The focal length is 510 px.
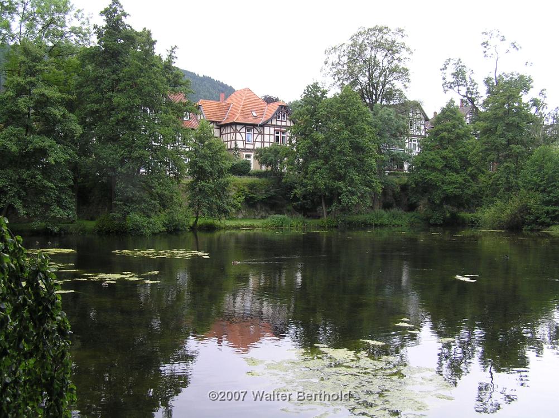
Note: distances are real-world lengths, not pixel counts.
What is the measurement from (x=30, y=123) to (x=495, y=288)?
27.3 meters

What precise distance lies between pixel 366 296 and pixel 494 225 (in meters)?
35.3

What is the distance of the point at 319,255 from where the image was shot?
22.7 meters

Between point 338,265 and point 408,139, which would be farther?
point 408,139

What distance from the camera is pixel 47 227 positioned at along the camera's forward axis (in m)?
31.7

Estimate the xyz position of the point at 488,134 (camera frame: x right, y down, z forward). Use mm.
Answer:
(19211, -6900, 47000)

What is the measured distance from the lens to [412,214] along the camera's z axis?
167 feet

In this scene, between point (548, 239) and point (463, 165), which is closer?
point (548, 239)

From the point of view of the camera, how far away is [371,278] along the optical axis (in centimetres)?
1616

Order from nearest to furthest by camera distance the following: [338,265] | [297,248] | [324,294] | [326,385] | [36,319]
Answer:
[36,319] < [326,385] < [324,294] < [338,265] < [297,248]

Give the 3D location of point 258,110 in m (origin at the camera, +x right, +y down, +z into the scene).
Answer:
(-2.50, -11.82, 61.00)

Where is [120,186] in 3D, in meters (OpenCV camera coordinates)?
(-10.08, -1.39, 32.34)

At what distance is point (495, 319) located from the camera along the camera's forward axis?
10672 millimetres

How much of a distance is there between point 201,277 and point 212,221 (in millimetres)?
25554

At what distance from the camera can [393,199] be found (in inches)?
2197

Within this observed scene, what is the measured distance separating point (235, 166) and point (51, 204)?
23.1m

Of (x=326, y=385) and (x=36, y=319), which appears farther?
(x=326, y=385)

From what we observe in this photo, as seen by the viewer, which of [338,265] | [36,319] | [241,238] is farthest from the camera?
[241,238]

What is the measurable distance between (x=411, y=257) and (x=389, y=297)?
9.36m

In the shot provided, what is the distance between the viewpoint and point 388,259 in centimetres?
2128

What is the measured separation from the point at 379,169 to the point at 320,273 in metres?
35.9

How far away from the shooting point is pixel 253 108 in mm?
60562

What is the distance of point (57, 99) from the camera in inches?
1193
